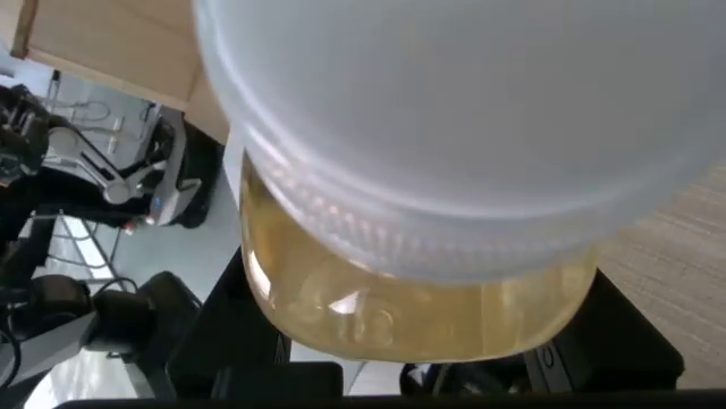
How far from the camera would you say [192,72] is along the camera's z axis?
28.74 inches

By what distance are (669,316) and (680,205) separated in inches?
3.02

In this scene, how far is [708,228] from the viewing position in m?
0.244

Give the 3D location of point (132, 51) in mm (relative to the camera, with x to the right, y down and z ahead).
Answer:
(-408, -271, 651)

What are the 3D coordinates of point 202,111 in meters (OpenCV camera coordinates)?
(-0.304, -0.176, 0.703)

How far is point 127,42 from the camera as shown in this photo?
64.1 cm

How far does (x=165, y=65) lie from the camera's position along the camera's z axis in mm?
694

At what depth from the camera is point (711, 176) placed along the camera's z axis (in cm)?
24.4

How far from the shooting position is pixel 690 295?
0.245 meters

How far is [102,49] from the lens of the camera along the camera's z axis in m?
0.623

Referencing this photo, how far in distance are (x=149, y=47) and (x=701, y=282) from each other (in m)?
0.814

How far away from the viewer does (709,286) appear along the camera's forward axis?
240 millimetres

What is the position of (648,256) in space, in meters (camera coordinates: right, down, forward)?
(0.203, 0.037, 0.261)

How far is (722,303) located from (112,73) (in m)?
0.837

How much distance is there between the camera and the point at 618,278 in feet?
0.885

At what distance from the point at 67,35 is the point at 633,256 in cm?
80.4

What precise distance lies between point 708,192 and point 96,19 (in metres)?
0.814
